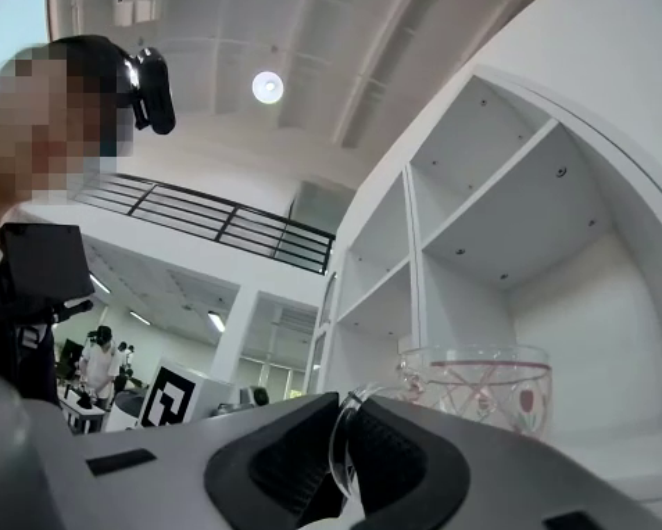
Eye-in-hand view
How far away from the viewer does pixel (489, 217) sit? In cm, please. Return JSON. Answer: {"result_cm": 24.5}
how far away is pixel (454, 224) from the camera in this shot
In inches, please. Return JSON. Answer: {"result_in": 10.7}
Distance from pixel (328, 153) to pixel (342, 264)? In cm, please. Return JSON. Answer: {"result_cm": 363.9}
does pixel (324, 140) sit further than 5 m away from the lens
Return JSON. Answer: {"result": false}
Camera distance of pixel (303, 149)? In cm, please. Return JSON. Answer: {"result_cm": 375.2}
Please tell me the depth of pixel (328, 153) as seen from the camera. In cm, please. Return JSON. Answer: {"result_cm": 378.6}
